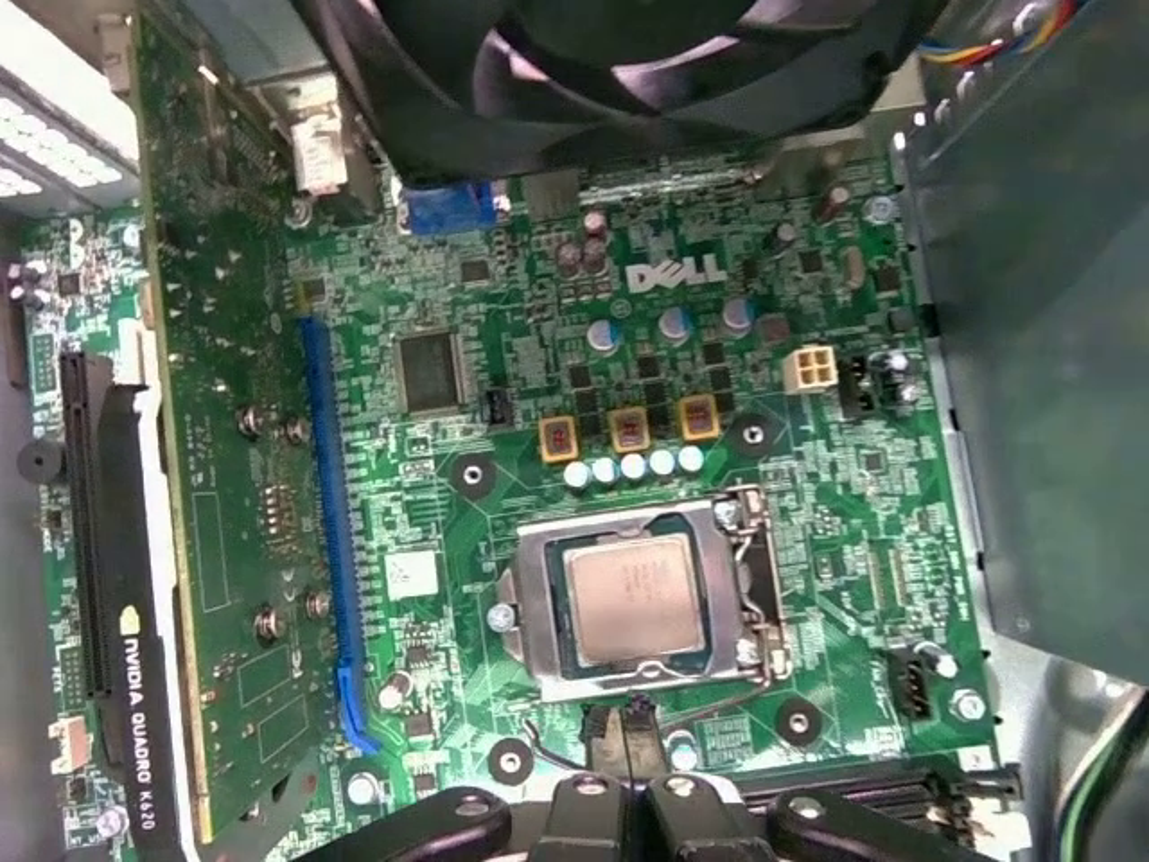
Query: Measure the width of the cpu located at (627,598) from the image. Tell me briefly.
Result: 3.2 centimeters
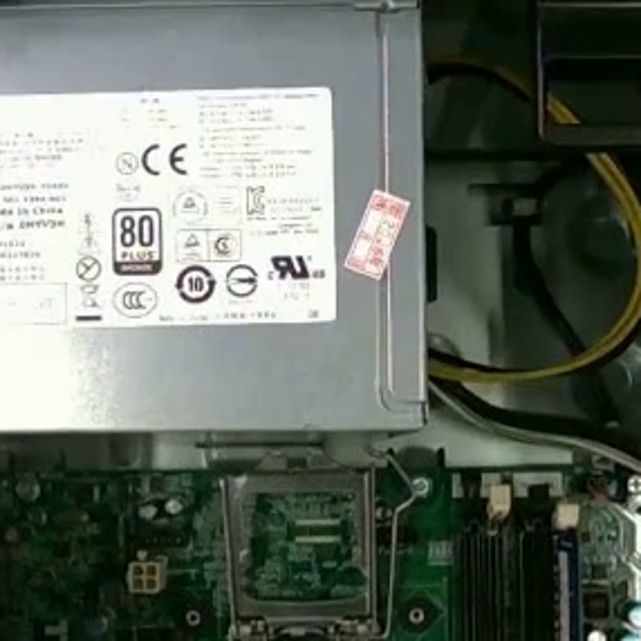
Query: Measure the width of the dark socket located at (301,550) from the image. Tell me briefly.
Result: 4.6 centimeters
